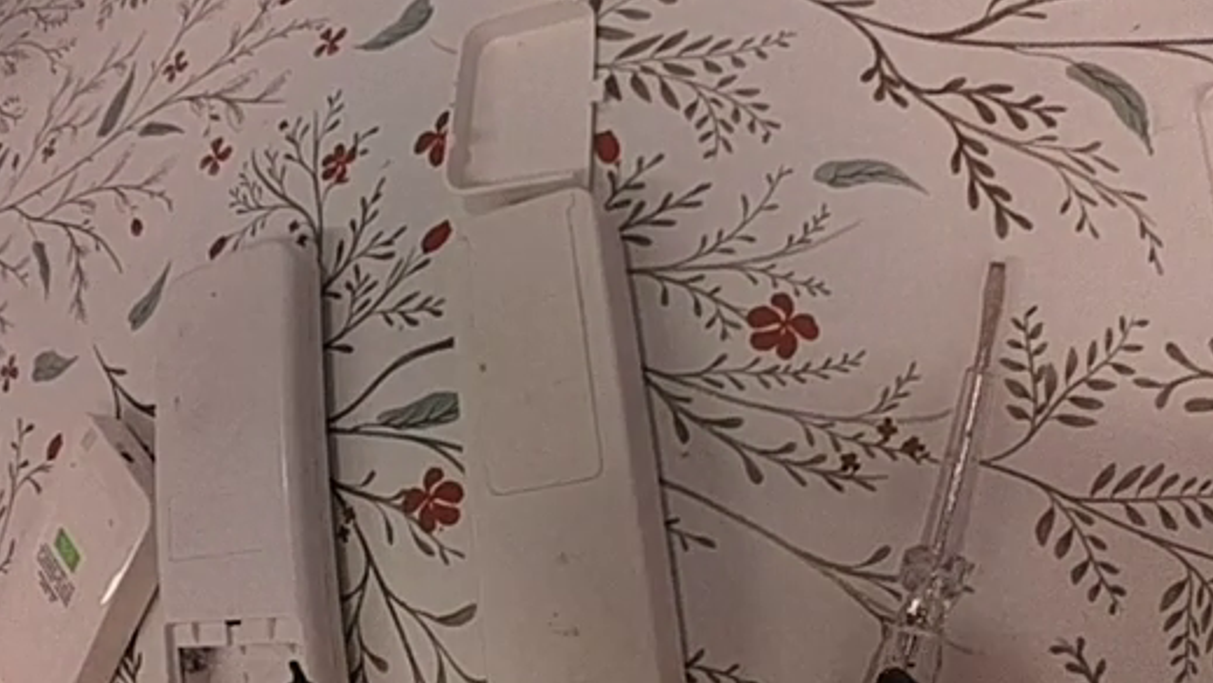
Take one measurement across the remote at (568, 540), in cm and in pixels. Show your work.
Real size ≈ 3.6 cm
Edge pixels: (478, 552), (664, 529)
Size in pixels = √((664 − 478)² + (552 − 529)²) = 187 px
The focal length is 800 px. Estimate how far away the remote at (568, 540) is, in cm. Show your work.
Depth = focal length × real size ÷ size in pixels = 800 × 3.6 ÷ 187 = 15.4 cm
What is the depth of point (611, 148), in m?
0.191
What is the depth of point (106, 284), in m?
0.251
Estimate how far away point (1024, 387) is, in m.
0.142
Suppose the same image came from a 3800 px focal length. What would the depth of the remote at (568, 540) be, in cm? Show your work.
Depth = focal length × real size ÷ size in pixels = 3800 × 3.6 ÷ 187 = 73.2 cm
